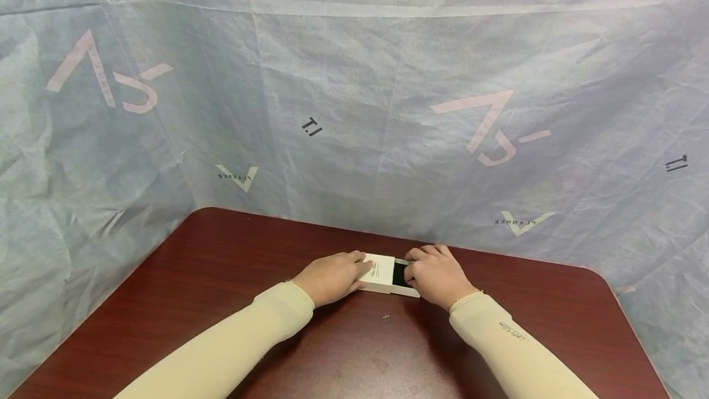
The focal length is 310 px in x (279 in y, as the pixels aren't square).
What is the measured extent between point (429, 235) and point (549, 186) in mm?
282

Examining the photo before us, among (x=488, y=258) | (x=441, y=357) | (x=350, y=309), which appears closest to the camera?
(x=441, y=357)

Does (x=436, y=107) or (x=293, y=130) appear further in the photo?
(x=293, y=130)

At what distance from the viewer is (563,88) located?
0.405 metres

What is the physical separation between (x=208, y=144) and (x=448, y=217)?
530 millimetres

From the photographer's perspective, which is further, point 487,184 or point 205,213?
point 205,213

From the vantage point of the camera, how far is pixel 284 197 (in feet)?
2.382

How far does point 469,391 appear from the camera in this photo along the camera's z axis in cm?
50.3

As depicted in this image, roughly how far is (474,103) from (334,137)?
0.234 m

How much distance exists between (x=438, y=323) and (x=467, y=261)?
8.57 inches

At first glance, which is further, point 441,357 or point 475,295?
point 441,357

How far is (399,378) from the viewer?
503mm

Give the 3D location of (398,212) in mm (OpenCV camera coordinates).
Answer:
(95, 31, 674)

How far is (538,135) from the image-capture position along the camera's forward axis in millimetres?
468

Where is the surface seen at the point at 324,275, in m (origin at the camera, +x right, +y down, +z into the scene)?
(-0.050, 0.140, 0.526)

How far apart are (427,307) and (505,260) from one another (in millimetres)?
271

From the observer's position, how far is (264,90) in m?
0.505

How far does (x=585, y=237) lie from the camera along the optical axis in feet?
2.140

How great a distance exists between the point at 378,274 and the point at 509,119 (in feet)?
1.292

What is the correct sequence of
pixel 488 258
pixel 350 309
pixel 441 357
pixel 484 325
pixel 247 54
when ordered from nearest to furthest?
pixel 484 325 < pixel 247 54 < pixel 441 357 < pixel 350 309 < pixel 488 258

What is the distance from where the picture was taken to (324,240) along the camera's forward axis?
29.89 inches

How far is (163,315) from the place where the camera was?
577 millimetres

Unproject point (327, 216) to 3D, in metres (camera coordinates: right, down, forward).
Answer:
(-0.063, 0.044, 0.744)
